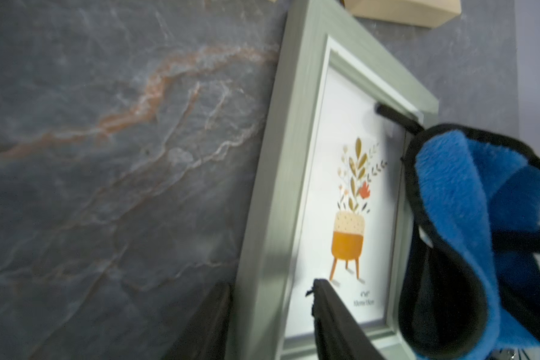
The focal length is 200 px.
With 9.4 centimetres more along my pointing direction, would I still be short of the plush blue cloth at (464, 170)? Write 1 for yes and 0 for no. 0
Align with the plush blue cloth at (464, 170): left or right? Right
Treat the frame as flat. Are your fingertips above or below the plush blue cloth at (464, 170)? Below
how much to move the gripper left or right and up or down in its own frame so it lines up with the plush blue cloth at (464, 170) Right 11.9 centimetres / up 3.7 centimetres
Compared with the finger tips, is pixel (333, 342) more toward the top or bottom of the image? Bottom
